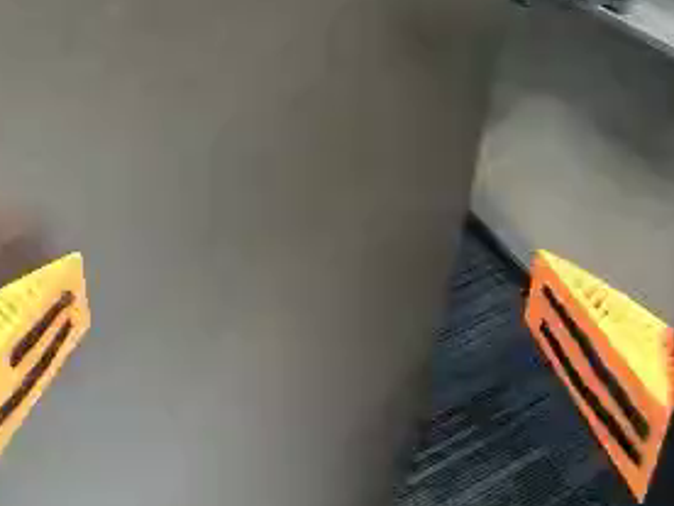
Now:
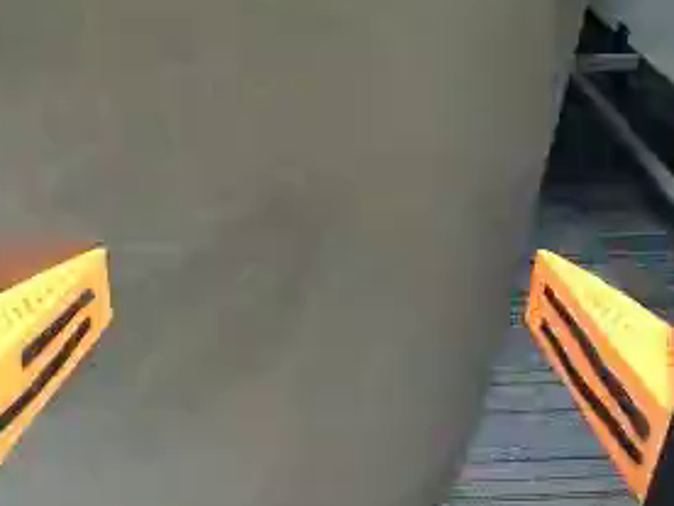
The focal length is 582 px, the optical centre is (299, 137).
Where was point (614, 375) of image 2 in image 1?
on the gripper
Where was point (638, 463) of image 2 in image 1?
on the gripper
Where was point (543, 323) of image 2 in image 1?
on the gripper
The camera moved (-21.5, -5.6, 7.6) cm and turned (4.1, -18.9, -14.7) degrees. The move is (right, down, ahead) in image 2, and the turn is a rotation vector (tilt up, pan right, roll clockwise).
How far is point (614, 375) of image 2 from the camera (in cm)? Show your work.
Match in image 1: it moves with the camera, so can't triangulate
Estimated depth: about 13.4 cm
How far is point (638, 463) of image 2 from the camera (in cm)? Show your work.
Match in image 1: it moves with the camera, so can't triangulate
Estimated depth: about 12.5 cm
